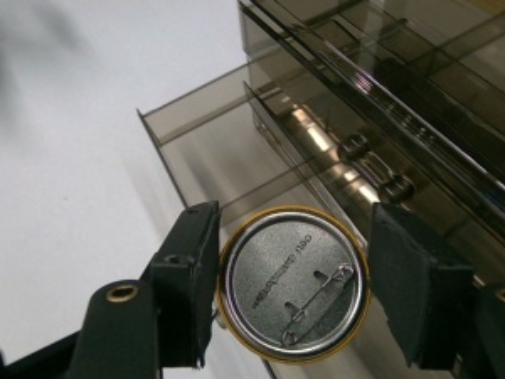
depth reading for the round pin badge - 3.4 inches
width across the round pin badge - 1.4 inches
